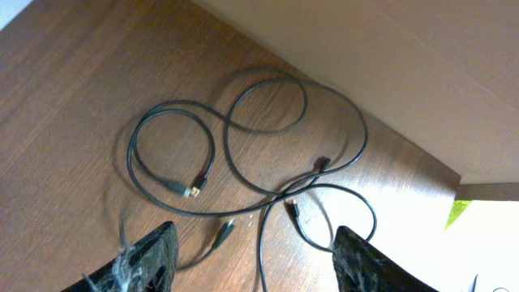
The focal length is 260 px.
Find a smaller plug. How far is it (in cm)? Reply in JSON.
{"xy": [228, 227], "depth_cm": 40.5}
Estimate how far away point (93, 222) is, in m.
0.376
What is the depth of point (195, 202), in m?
0.407
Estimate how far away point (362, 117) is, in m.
0.491
